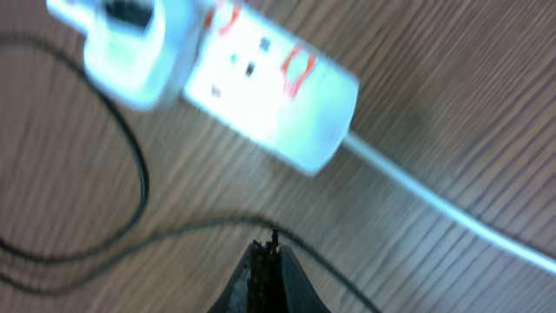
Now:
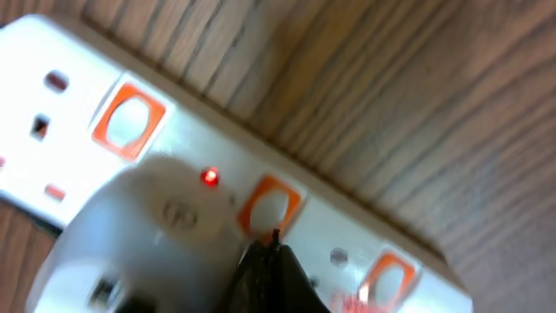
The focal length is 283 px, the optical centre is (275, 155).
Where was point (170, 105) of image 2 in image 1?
out of view
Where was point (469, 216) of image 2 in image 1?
[357, 41]
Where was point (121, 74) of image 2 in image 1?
out of view
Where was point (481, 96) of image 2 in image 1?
out of view
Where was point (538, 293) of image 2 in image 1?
[417, 102]
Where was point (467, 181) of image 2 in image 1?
[350, 15]
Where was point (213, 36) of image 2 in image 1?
out of view
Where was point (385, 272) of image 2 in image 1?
[296, 59]
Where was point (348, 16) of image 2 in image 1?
out of view
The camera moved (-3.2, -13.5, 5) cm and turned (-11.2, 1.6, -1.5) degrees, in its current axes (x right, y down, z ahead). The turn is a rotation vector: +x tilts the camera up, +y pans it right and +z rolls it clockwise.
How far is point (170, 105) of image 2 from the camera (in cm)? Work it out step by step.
Match in image 1: out of view, so can't triangulate
Estimated depth ≈ 9.1 cm
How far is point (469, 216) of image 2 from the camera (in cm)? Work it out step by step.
Match in image 1: (357, 41)
Lens distortion: small
With the camera's turn undone = (357, 41) rotated by (11.2, -1.6, 1.5) degrees = (361, -26)
Parallax in y = -26 - 216 = -242 px
Pixels from centre = -26 - 155 = -181 px
Depth = (focal length · move down - pixels from centre · move ahead) / parallax = (283 · (-13.5) - (-181) · 5) / (-242) = (-3820.5 - (-905)) / (-242) = -2915.5 / (-242) = 12.0 cm
